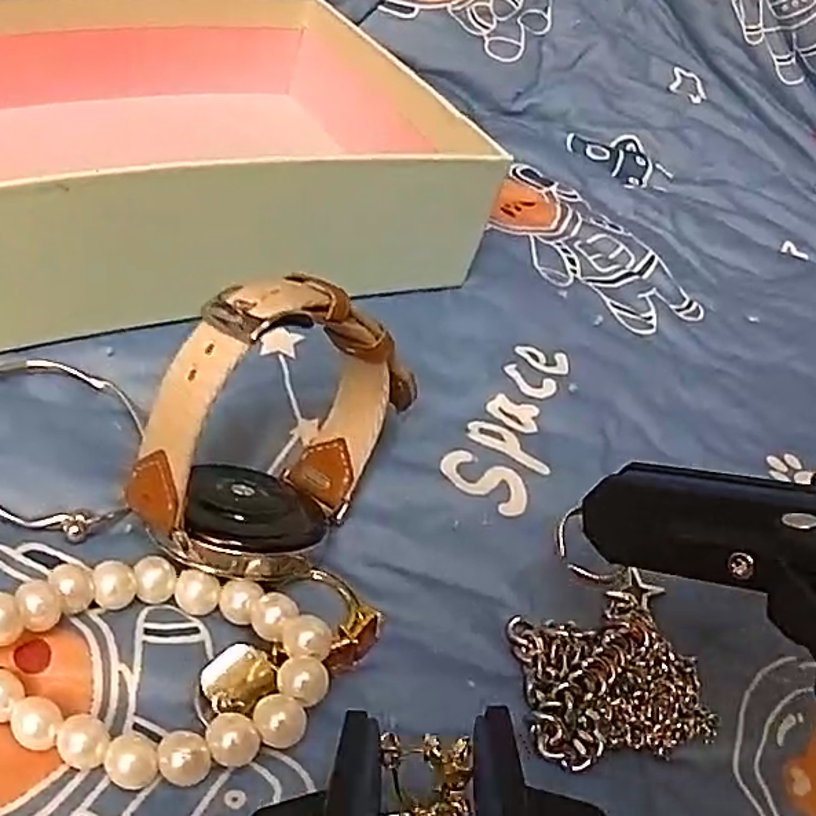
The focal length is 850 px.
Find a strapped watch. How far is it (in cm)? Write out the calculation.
Position in the image: (223, 516)
Edge pixels: (185, 560), (344, 293)
Span in pixels = √((344 − 185)² + (560 − 293)²) = 311 px
Actual span ≈ 6.2 cm
Distance = focal length × actual span / span in pixels = 850 × 6.2 / 311 = 16.9 cm
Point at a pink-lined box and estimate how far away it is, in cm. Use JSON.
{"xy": [2, 157], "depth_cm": 24.8}
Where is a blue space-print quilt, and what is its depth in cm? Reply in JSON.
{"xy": [812, 207], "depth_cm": 42.8}
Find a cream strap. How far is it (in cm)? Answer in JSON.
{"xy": [230, 324], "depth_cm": 15.6}
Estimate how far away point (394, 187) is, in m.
0.22
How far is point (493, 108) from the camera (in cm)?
38.7
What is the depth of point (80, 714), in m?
0.14
